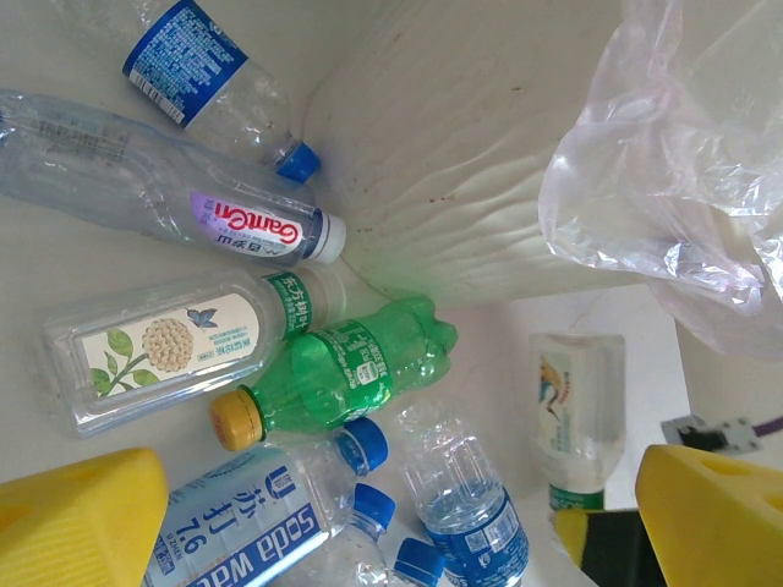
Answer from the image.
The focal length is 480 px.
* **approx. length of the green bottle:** 16 centimetres.
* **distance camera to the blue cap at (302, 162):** 30 centimetres.
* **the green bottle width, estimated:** 5 centimetres.
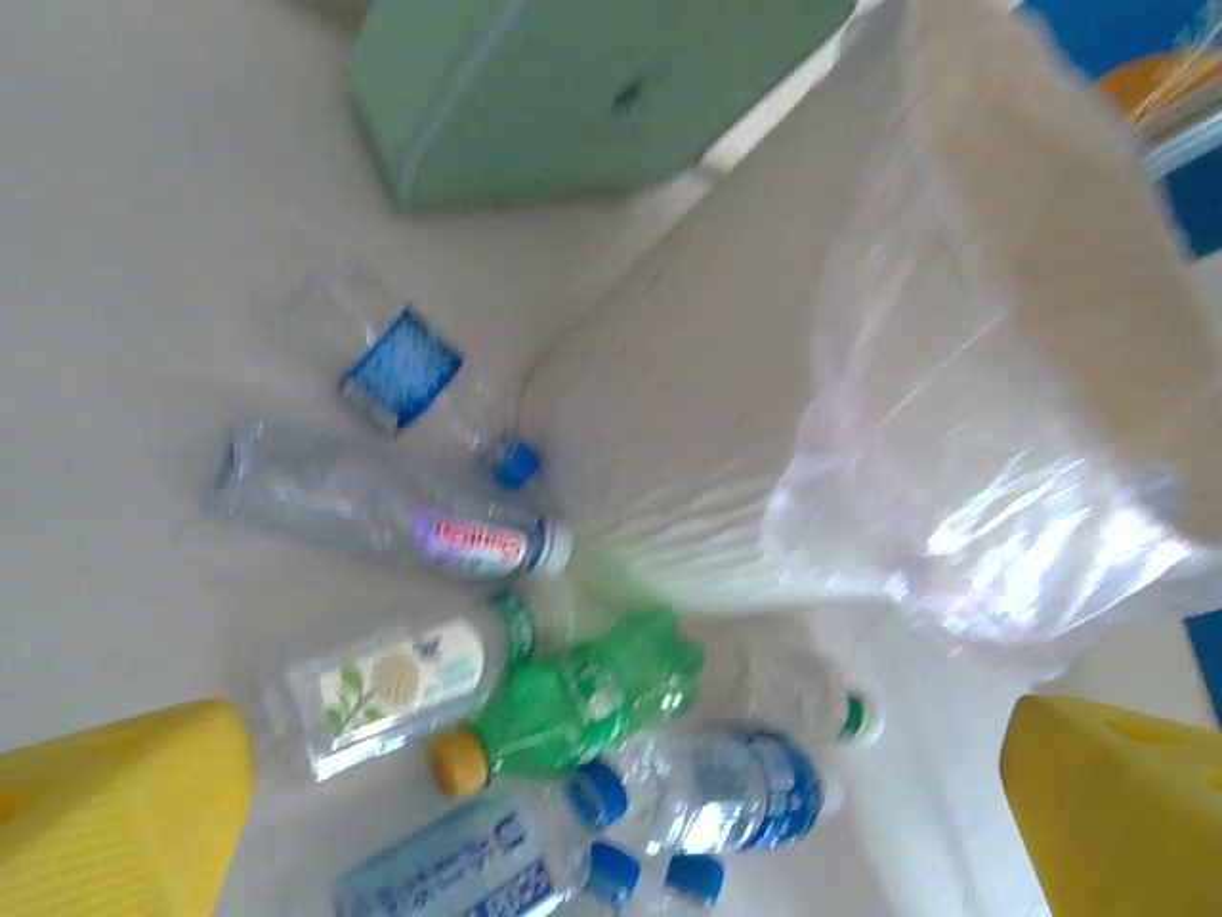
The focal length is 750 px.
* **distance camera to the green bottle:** 37 centimetres.
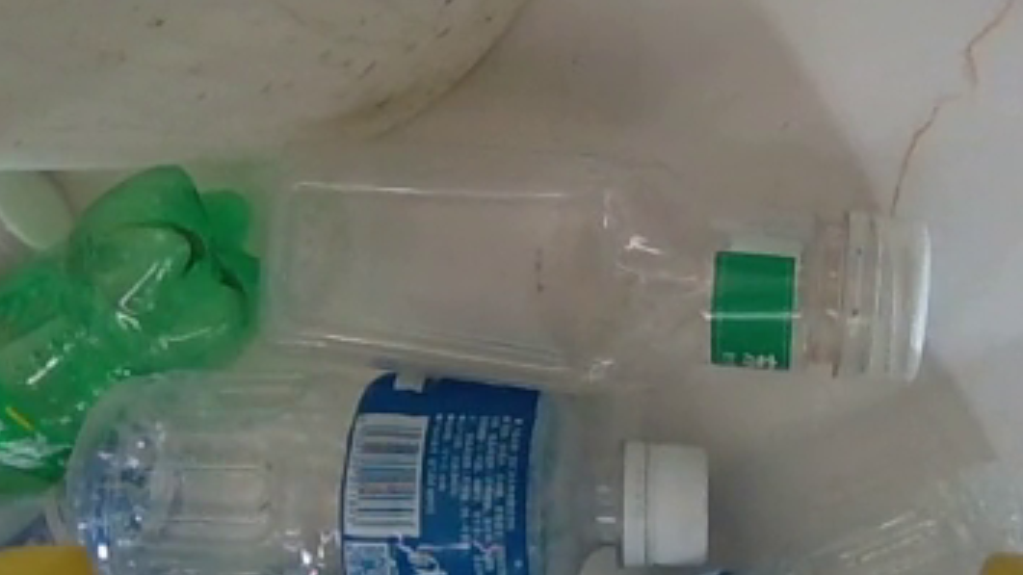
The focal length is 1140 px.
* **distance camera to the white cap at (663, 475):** 27 centimetres.
